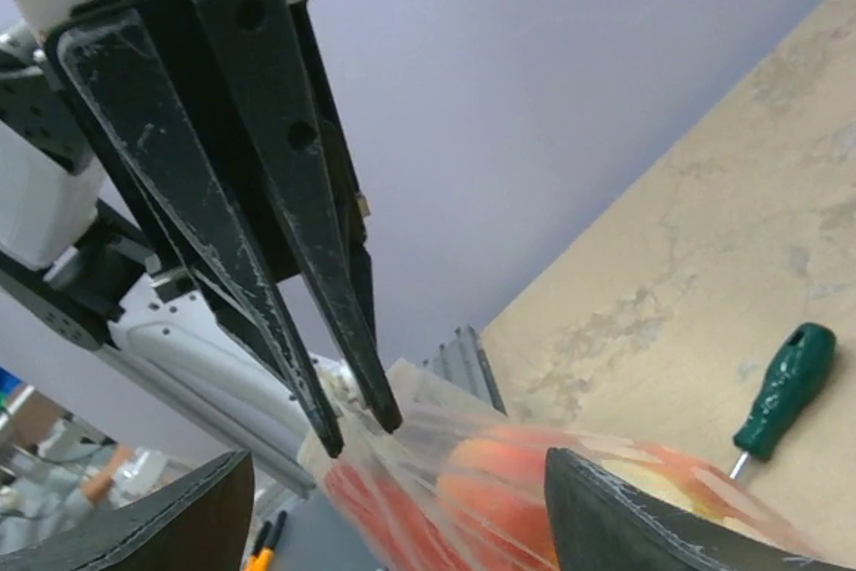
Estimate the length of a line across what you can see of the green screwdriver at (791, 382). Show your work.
Actual size ≈ 8.5 cm
Opposite edges: (755, 456), (820, 325)
Size in pixels = sqrt((820 - 755)^2 + (456 - 325)^2) = 146 px
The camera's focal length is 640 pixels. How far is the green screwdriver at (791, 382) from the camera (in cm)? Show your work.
Distance from the camera = focal length * actual size / size in pixels = 640 * 8.5 / 146 = 37.3 cm
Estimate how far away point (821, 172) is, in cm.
48.9
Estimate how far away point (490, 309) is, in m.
0.801
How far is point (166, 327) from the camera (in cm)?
49.1
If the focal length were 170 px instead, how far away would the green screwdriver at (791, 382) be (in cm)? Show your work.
Distance from the camera = focal length * actual size / size in pixels = 170 * 8.5 / 146 = 9.9 cm
